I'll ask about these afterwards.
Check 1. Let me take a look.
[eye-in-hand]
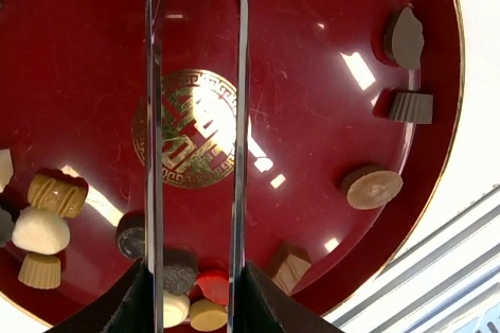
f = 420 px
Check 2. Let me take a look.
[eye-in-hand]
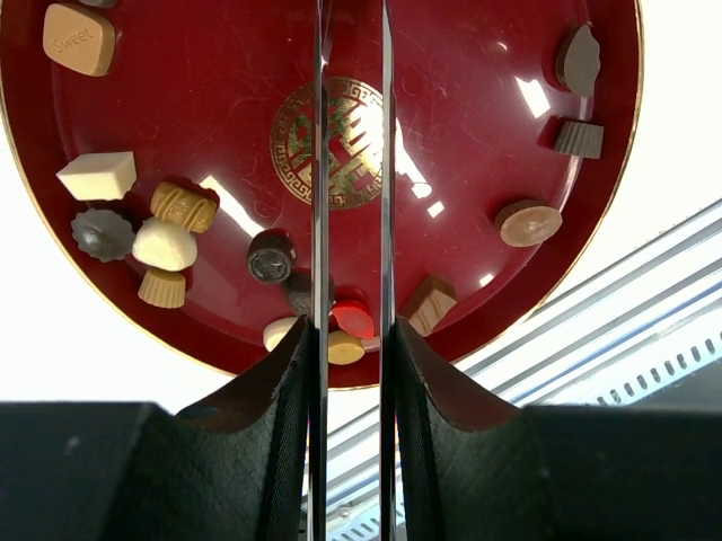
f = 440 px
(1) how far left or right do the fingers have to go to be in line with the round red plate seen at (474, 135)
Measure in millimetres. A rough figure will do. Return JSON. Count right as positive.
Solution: {"right_mm": 65}
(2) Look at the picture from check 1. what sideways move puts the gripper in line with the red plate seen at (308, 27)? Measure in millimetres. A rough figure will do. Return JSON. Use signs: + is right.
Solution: {"right_mm": 63}
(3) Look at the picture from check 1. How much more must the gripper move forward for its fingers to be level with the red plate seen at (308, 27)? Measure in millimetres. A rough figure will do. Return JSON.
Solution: {"answer_mm": 145}
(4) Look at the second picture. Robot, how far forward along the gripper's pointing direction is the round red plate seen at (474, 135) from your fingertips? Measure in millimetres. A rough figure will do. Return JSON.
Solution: {"answer_mm": 128}
